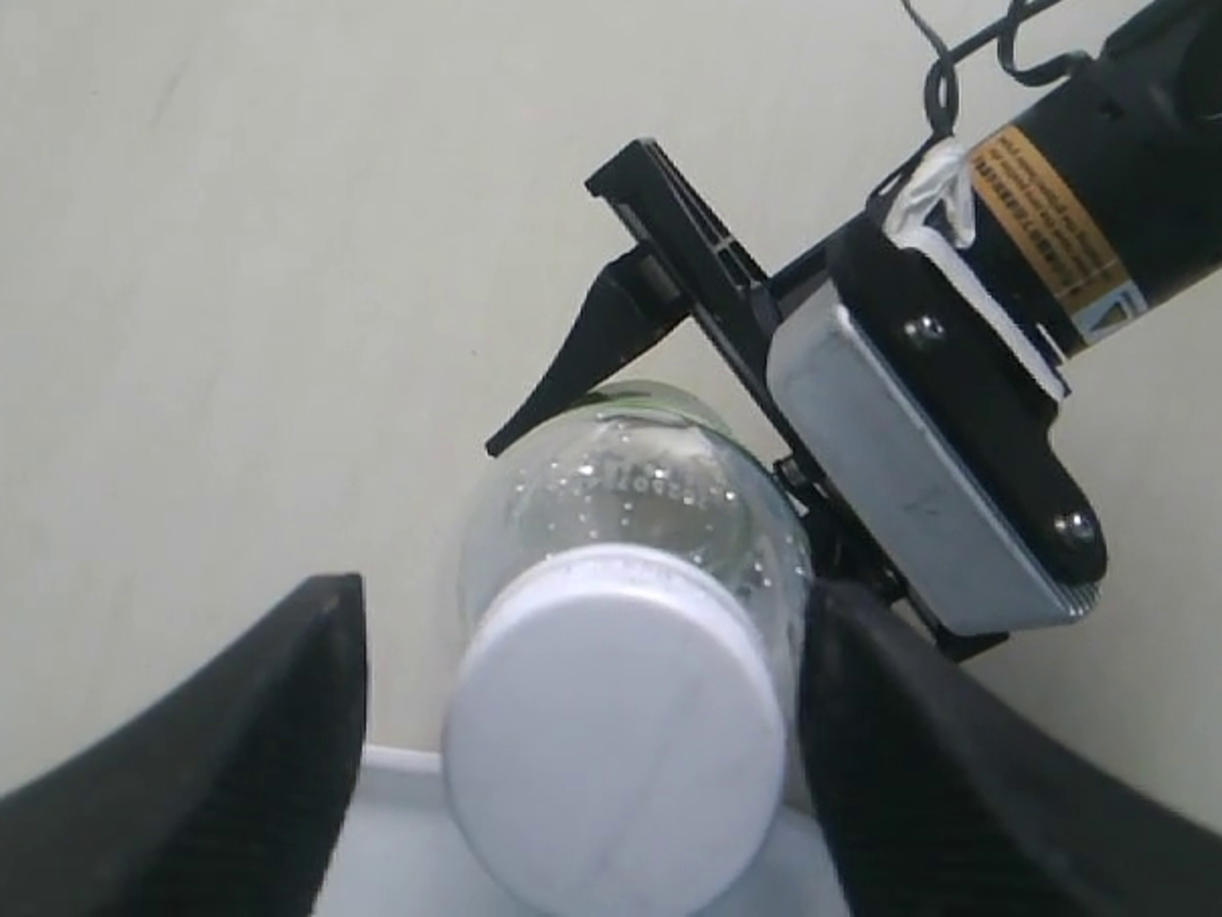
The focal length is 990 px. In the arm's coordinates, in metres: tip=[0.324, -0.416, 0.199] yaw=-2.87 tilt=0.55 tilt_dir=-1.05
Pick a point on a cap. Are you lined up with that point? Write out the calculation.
Cap: pixel (612, 737)
Spot straight below the gripper: (596, 652)
Error right in the picture ≈ 0.001 m
Error up in the picture ≈ -0.010 m
Picture right, in the arm's axes = (cos(yaw), sin(yaw)) = (cos(-2.87), sin(-2.87)) = (-0.963, -0.268)
Picture up, in the arm's axes = (-sin(yaw), cos(yaw)) = (0.268, -0.963)
Move = error right * picture right + error up * picture up = 0.001 * (-0.963, -0.268) + (-0.010) * (0.268, -0.963) = (-0.004, 0.009) m
New position = tip + move = (0.324, -0.416) + (-0.004, 0.009) = (0.320, -0.407) m
Distance to move = sqrt((-0.004)^2 + 0.009^2) = 0.010 m
Lined up (within 0.02 m)? 0.010 < 0.02, so yes
